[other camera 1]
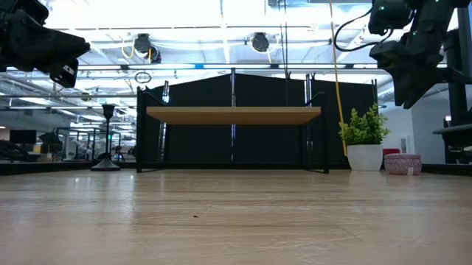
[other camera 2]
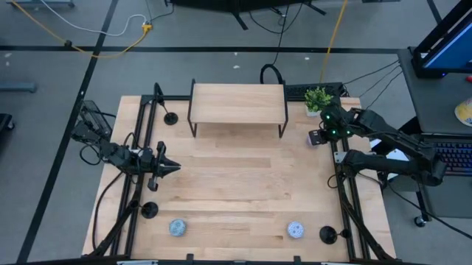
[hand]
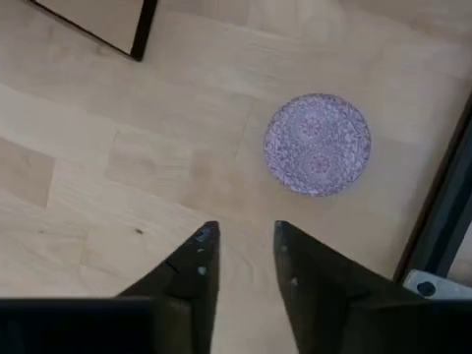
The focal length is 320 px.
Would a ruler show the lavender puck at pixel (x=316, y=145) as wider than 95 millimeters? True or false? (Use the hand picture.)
False

